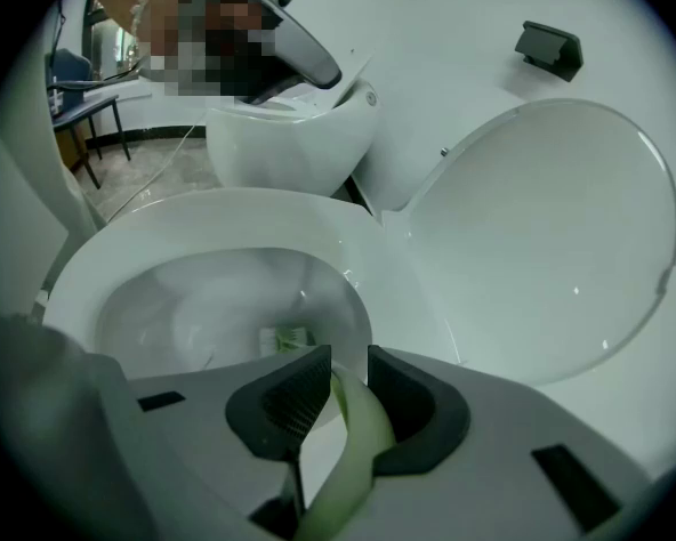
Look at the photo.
measured depth of the point at [334, 144]: 52.5 centimeters
the point at [409, 217] or the point at [495, 216] farther away: The point at [409, 217]
the point at [243, 128] camera range: 40.8 centimeters
